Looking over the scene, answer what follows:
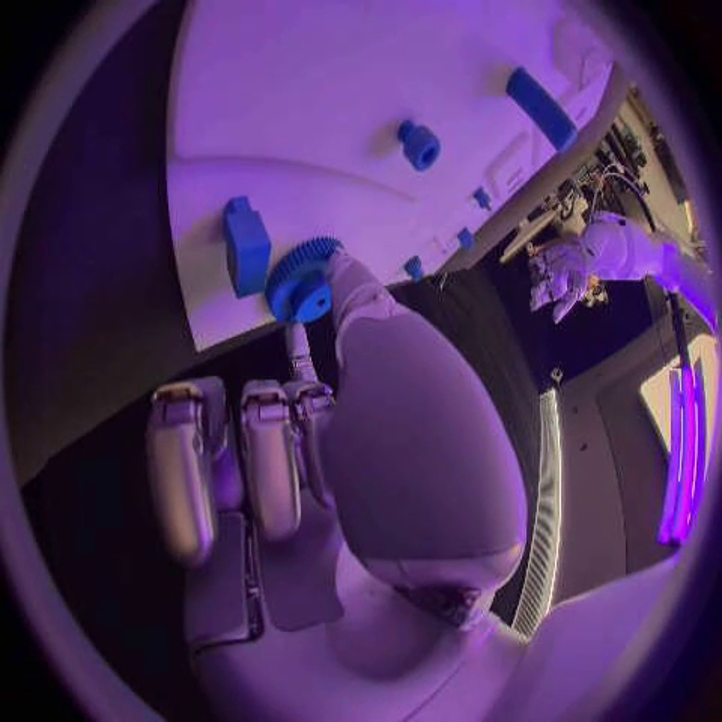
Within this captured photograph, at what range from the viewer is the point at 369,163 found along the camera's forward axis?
0.231 ft

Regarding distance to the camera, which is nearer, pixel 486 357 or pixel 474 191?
pixel 474 191

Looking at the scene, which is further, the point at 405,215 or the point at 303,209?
the point at 405,215

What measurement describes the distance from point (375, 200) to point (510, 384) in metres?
1.802

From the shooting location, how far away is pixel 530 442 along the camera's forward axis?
51.28 inches

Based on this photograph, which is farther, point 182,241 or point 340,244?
point 340,244

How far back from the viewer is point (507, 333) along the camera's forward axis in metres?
1.725

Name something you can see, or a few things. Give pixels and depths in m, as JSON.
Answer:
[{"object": "gear", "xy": [301, 277], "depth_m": 0.115}, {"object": "blue block", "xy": [247, 245], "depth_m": 0.057}]

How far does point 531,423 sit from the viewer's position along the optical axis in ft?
4.706

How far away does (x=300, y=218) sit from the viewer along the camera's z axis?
91 mm

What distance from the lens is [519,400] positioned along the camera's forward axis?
1402 millimetres

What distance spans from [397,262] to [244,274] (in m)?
0.194

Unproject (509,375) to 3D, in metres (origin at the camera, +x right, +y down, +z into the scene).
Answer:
(1.276, 0.095, 1.410)

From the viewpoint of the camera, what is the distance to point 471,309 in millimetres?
1352

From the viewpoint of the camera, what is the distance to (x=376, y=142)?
62 mm

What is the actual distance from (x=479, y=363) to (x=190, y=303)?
138.3 centimetres

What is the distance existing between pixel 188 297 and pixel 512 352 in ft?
7.298

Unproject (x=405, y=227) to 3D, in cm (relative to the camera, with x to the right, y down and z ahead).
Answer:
(4.4, -9.4, 16.2)
